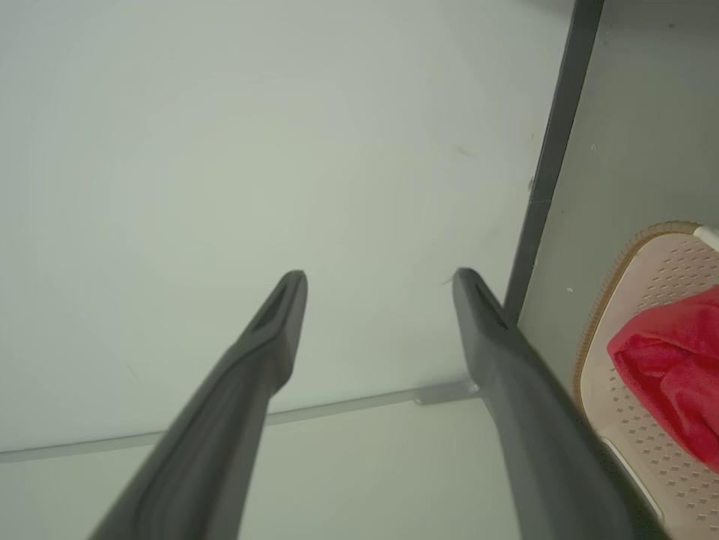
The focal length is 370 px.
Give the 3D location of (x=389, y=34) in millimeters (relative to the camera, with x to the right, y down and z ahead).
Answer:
(37, -300, 467)

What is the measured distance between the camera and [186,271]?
624 mm

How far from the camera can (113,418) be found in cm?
80.2

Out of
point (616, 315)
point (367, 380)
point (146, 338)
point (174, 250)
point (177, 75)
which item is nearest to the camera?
point (616, 315)

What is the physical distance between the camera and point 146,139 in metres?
0.489

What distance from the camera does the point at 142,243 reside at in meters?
0.577

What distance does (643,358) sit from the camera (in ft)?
1.061

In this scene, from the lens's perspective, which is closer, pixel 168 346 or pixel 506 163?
pixel 506 163

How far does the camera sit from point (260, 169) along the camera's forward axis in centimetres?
54.3

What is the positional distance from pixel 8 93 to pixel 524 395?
62.7 cm

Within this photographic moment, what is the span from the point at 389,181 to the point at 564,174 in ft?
0.992

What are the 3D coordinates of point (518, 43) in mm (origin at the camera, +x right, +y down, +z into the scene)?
(219, -312, 504)

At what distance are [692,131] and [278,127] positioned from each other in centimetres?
50.6

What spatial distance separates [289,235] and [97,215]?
280 millimetres

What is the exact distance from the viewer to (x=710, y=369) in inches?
11.60

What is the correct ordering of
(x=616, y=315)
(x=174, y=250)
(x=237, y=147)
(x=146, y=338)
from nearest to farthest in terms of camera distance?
1. (x=616, y=315)
2. (x=237, y=147)
3. (x=174, y=250)
4. (x=146, y=338)

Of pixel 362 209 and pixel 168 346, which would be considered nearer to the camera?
pixel 362 209

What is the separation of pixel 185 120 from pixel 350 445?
0.687m

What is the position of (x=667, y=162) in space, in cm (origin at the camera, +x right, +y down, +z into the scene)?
(38.0, -13.3, 44.8)

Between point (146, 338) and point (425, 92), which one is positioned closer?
point (425, 92)

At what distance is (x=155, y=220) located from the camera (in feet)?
1.831

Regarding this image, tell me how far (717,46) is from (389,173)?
40.3 cm

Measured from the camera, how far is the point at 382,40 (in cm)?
46.9
